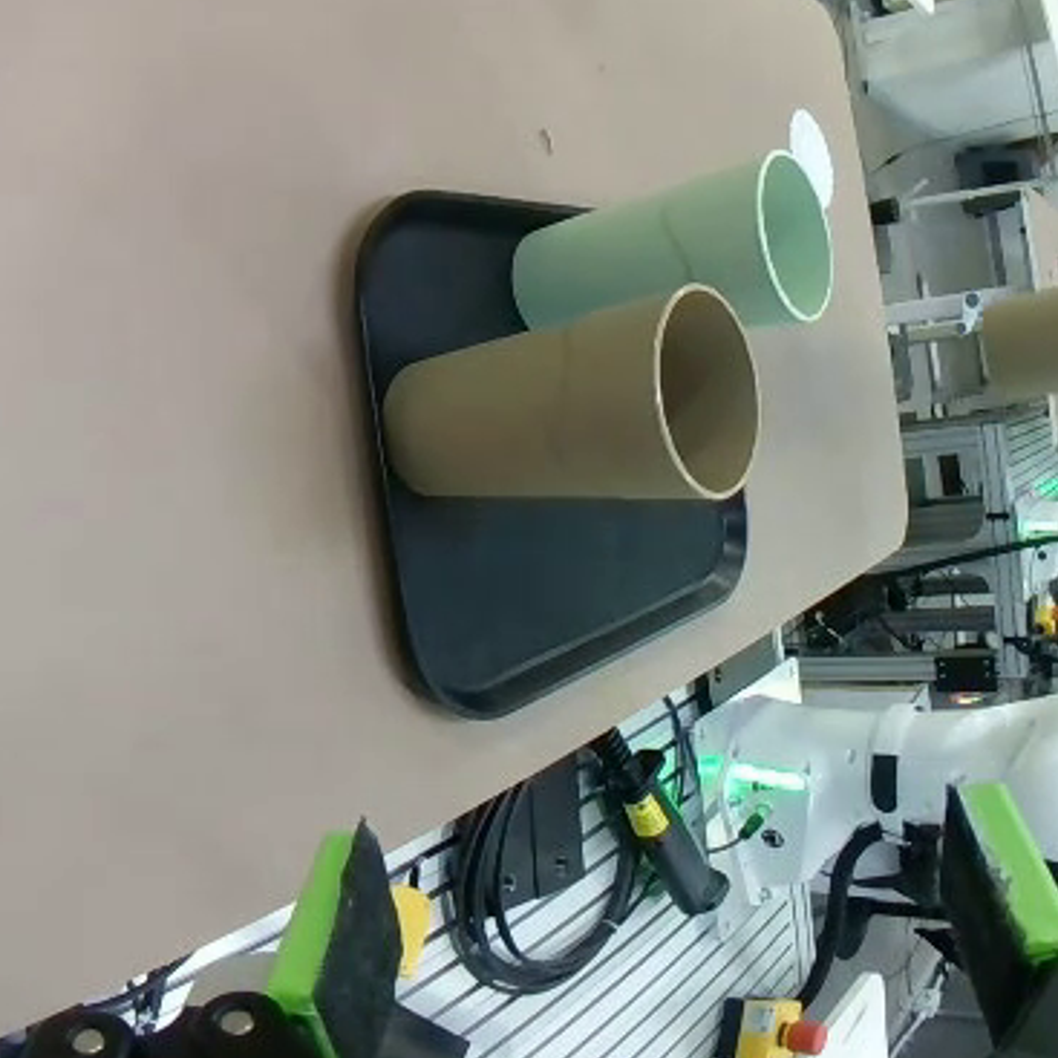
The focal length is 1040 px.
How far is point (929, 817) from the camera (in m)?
0.917
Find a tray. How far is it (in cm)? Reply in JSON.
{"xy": [517, 592], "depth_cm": 54.9}
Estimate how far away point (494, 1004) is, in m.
0.700
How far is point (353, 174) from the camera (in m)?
0.477
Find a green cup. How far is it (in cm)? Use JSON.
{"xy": [742, 232], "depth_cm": 47.7}
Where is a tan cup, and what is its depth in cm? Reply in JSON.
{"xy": [632, 399], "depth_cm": 38.6}
